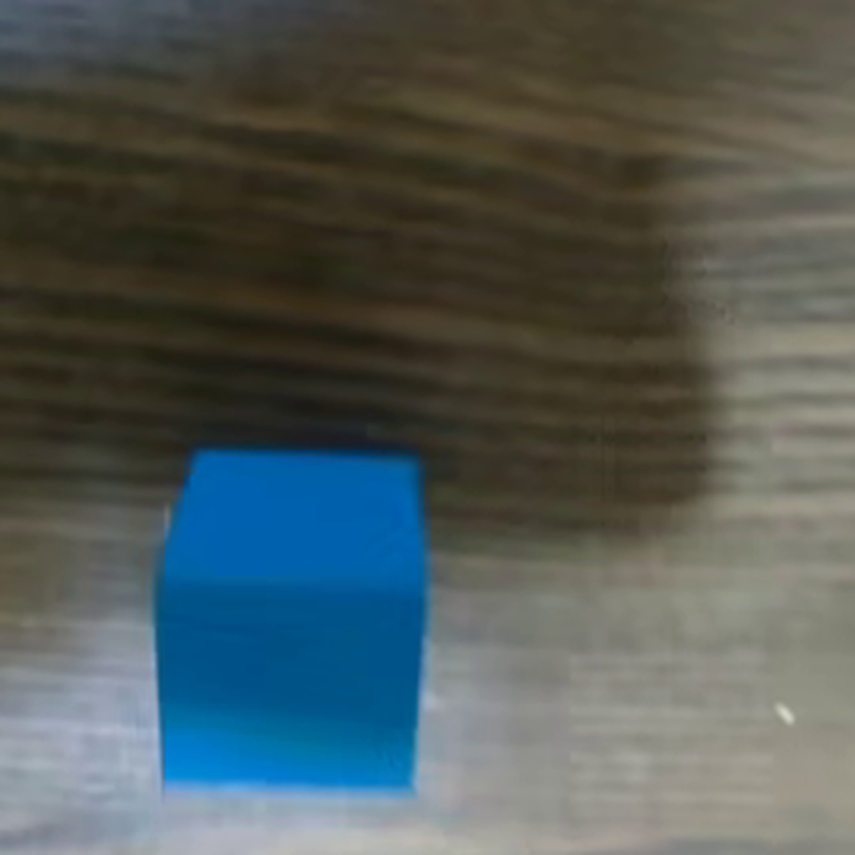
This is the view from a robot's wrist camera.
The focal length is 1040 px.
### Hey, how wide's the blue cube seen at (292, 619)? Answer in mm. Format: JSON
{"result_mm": 25}

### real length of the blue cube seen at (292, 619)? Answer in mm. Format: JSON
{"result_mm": 36}

